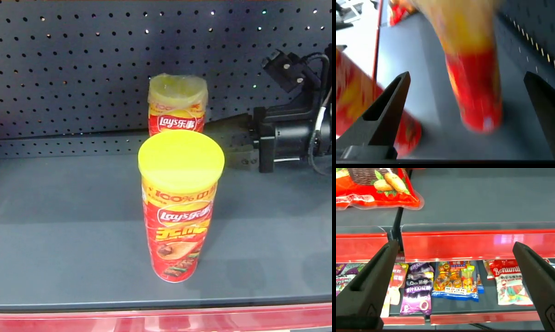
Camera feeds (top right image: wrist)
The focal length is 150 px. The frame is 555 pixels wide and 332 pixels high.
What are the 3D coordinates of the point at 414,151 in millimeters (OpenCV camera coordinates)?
(-45, 104, 224)

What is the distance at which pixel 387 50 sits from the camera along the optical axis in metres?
0.403

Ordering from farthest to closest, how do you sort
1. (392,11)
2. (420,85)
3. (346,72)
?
(392,11)
(420,85)
(346,72)

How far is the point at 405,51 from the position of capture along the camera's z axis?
0.387 metres

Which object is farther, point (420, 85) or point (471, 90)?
point (420, 85)

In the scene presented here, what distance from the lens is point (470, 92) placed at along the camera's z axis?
14.8cm

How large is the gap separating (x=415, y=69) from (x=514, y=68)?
0.204 metres

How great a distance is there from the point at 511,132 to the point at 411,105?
0.175 metres

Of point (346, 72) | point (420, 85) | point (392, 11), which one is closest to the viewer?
point (346, 72)

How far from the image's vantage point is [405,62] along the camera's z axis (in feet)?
1.187

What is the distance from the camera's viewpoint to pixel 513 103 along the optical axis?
22.4 centimetres

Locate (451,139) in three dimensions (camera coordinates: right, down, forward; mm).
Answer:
(9, 84, 217)

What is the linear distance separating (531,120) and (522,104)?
28mm

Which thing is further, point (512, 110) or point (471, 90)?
point (512, 110)

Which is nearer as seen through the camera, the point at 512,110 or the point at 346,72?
the point at 346,72

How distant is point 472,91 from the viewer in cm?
14.7

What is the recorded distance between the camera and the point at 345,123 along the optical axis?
0.136 metres

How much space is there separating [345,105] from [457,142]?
0.145 metres

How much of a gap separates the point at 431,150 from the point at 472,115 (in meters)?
0.087

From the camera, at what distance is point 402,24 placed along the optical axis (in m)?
0.472

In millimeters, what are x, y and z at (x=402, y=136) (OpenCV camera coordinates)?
(-58, 74, 205)

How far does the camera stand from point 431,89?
0.290 meters

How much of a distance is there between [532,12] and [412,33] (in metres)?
0.329
